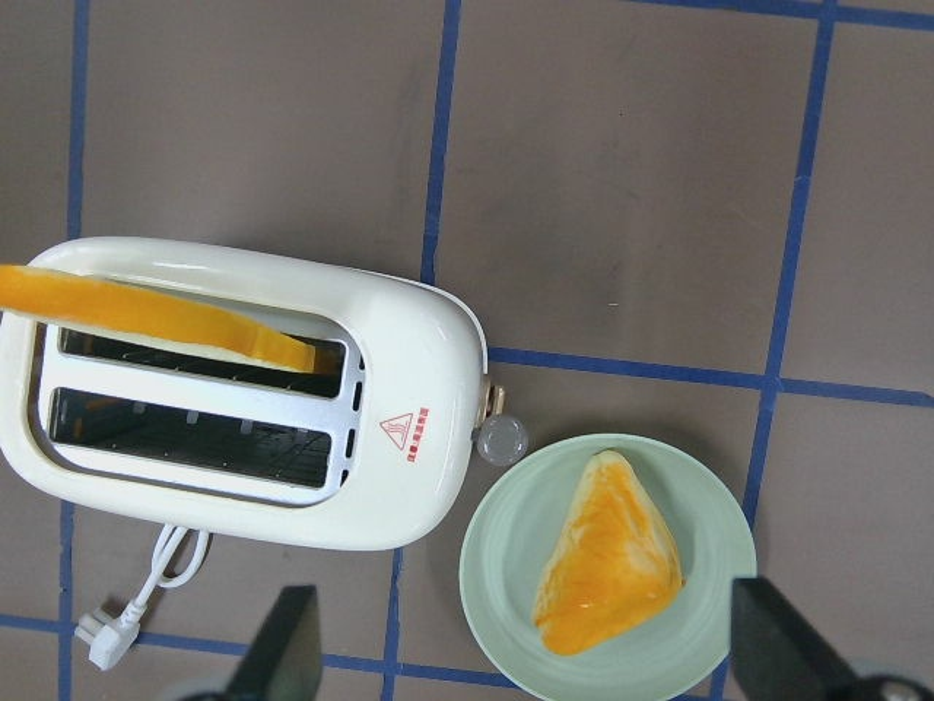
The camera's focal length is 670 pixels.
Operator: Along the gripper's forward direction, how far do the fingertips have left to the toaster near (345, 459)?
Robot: 5.8 in or so.
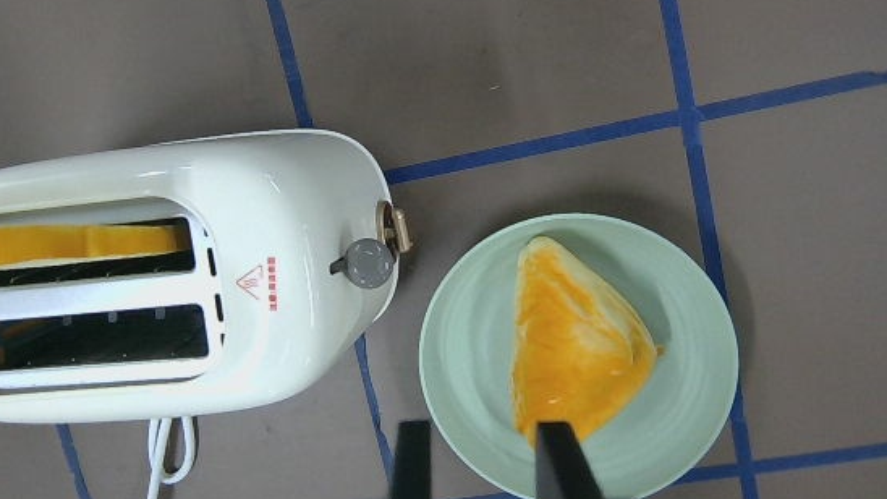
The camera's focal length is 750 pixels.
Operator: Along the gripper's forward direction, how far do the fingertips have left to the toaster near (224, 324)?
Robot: 7.6 in or so.
